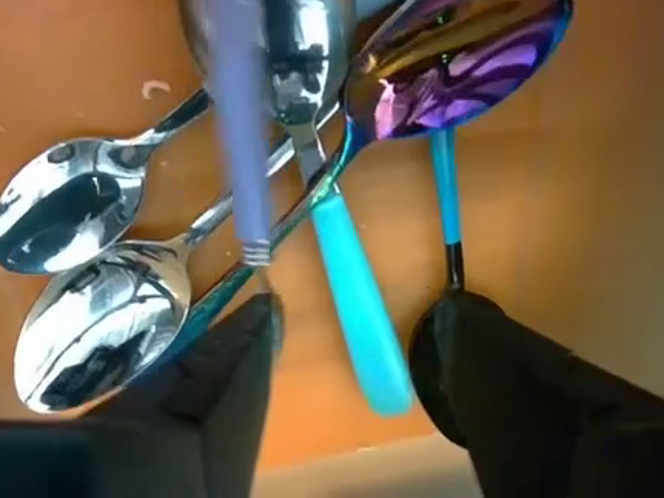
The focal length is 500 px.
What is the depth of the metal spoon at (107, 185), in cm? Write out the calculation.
True size ≈ 2.5 cm
Endpoints: (72, 139), (134, 220)
Size in pixels = √((134 − 72)² + (220 − 139)²) = 102 px
Depth = focal length × true size ÷ size in pixels = 500 × 2.5 ÷ 102 = 12.3 cm
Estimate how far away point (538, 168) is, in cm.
15.7
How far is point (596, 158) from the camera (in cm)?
15.7
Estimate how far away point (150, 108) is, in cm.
13.0
